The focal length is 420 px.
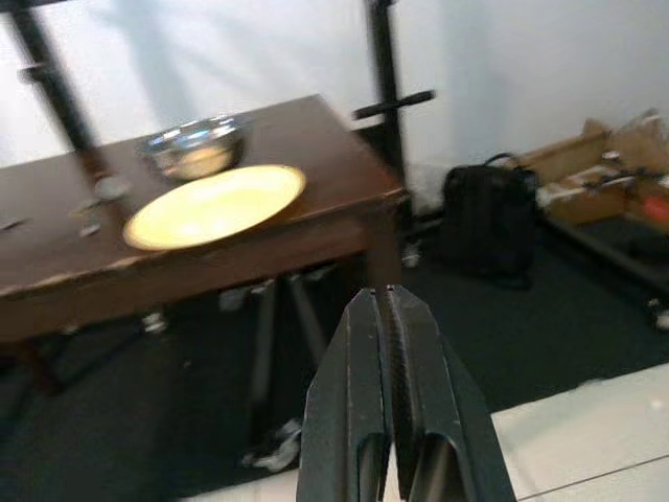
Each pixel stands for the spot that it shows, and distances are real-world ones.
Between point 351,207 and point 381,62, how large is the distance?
81.0cm

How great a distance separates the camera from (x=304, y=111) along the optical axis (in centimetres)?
87.5

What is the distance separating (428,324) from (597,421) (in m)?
0.984

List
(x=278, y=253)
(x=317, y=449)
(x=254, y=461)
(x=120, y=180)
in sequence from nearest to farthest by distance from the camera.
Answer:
1. (x=317, y=449)
2. (x=278, y=253)
3. (x=120, y=180)
4. (x=254, y=461)

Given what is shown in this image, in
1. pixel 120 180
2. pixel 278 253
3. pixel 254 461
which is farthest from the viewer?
pixel 254 461

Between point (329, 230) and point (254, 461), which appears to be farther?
point (254, 461)

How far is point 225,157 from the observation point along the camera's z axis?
0.571m

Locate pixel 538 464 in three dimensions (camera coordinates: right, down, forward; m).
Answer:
(0.392, 0.420, 0.812)

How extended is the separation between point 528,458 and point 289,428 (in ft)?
1.585

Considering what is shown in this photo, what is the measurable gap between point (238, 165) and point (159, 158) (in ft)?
0.347

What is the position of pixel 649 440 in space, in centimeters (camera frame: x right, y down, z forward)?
(59.6, 37.0, 80.6)

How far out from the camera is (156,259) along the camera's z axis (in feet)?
1.424

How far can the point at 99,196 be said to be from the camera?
0.648 metres

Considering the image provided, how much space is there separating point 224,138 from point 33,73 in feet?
2.480

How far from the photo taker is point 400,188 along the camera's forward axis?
1.523 ft

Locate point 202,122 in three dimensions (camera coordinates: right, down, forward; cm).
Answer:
(-20.7, -19.2, 66.8)

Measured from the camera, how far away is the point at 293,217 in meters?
0.446

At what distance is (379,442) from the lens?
65mm

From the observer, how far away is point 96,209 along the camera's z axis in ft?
1.989

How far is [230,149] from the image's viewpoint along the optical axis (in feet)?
1.872

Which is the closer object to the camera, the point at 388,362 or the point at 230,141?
the point at 388,362

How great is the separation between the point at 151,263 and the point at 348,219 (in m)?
0.210

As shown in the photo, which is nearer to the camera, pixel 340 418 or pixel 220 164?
pixel 340 418
